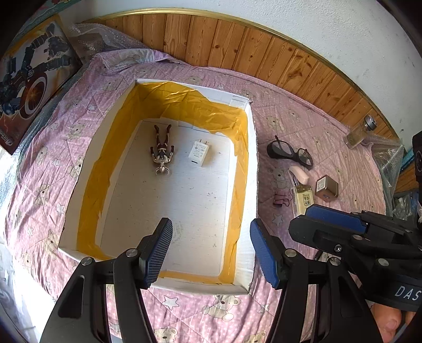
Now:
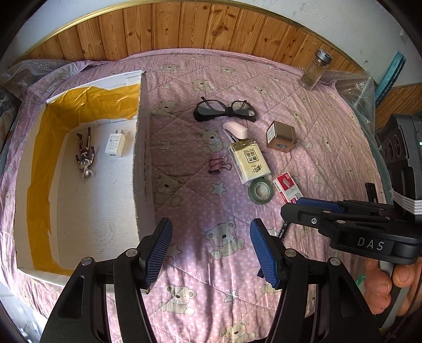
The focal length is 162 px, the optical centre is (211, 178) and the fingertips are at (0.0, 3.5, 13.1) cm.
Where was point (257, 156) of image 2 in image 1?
[310, 201]
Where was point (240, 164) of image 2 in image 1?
[298, 204]
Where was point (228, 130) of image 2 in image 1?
[293, 173]
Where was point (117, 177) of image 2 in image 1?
[195, 185]
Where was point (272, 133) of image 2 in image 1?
[322, 185]
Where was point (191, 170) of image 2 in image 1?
[260, 198]
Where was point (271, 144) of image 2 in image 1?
[319, 193]
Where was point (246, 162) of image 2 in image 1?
[303, 204]
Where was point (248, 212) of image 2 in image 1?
[293, 243]
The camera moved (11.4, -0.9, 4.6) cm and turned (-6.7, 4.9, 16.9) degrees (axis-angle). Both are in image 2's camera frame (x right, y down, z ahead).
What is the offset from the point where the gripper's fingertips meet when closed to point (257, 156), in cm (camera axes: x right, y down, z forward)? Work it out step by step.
Same point in image 1: (310, 201)
Lens distortion: too large to triangulate
Depth ≈ 29.0 cm
Right of the camera ≈ 8.6 cm
Down from the camera ≈ -4.1 cm
From the fingertips = (right, down, depth) - fingertips = (8.6, -4.1, 29.0) - (0.0, 3.5, 13.1) = (8.6, -7.6, 15.9) cm
Between the fingers? no
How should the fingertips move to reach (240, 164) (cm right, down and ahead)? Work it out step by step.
Same point in image 1: (298, 204)
Lens distortion: too large to triangulate
Depth ≈ 28.2 cm
Right of the camera ≈ 5.3 cm
Down from the camera ≈ -2.6 cm
From the fingertips = (right, down, depth) - fingertips = (5.3, -2.6, 28.2) - (0.0, 3.5, 13.1) = (5.3, -6.1, 15.1) cm
Between the fingers? no
